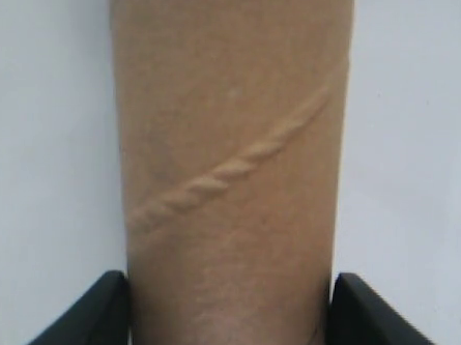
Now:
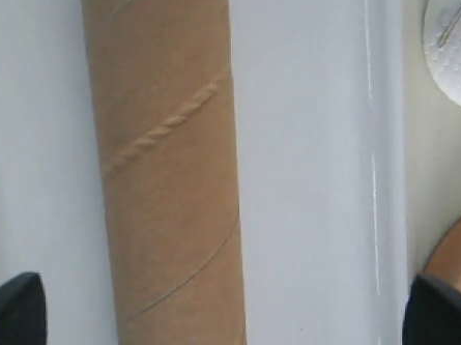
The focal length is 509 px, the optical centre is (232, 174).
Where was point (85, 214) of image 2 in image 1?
[102, 241]
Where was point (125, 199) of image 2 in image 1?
[167, 268]
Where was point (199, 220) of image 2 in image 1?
[286, 309]
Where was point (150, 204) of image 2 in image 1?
[208, 283]
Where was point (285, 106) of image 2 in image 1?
[399, 97]
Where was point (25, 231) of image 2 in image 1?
[16, 261]
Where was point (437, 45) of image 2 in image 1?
out of view
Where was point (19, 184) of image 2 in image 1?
[8, 197]
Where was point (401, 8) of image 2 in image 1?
out of view
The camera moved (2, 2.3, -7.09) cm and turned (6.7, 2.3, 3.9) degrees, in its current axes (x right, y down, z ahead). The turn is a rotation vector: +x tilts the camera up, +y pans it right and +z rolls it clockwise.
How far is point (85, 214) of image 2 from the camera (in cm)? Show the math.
Match in image 1: (102, 241)
Lens distortion: small
Without the rotation = (102, 241) rotated by (-6.7, -2.3, -3.9) degrees = (84, 314)
Disparity in y = 314 − 214 = 100 px
Pixels from centre = 314 − 174 = 140 px
Depth = (focal length × move down − pixels from centre × move ahead) / disparity = (509 × 2.3 − 140 × (-7.09)) / 100 = (1170.7 − (-992.6)) / 100 = 2163.3 / 100 = 21.6 cm
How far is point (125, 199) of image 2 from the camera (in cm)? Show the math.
Match in image 1: (167, 268)
Lens distortion: small
Without the rotation = (167, 268) rotated by (-6.7, -2.3, -3.9) degrees = (153, 337)
Disparity in y = 337 − 199 = 138 px
Pixels from centre = 337 − 174 = 163 px
Depth = (focal length × move down − pixels from centre × move ahead) / disparity = (509 × 2.3 − 163 × (-7.09)) / 138 = (1170.7 − (-1155.67)) / 138 = 2326.37 / 138 = 16.9 cm
